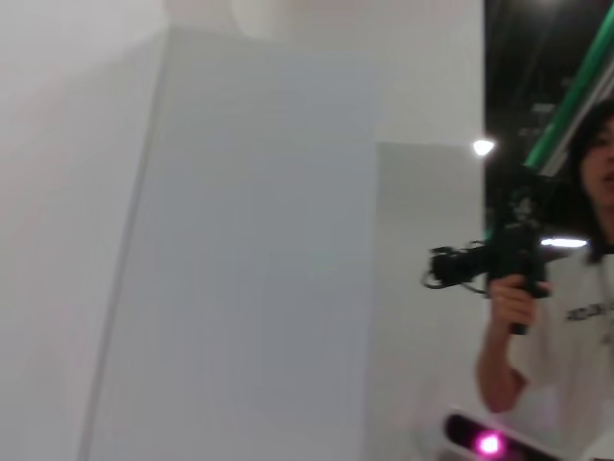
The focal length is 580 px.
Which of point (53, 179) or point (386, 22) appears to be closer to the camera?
point (53, 179)

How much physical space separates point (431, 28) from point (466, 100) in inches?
15.71

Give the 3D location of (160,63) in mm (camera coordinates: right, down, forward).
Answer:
(-256, -310, 1074)

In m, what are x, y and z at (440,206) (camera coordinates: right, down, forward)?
(0.499, -0.094, 2.087)

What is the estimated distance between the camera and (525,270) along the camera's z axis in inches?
41.24

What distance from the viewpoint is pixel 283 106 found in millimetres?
1036

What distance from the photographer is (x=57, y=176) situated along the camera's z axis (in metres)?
0.724

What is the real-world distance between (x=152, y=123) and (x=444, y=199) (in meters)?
1.335

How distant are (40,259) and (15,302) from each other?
65mm

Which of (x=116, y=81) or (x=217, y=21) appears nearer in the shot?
(x=116, y=81)

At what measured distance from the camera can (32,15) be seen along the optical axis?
658 millimetres

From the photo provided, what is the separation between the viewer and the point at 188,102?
1039 mm

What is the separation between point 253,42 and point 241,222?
37.5 centimetres

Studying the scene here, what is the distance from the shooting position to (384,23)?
257.2 centimetres

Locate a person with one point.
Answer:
(566, 288)

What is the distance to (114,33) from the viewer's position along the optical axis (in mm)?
878

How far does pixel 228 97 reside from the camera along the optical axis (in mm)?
1044

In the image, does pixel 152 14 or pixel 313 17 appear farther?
pixel 313 17
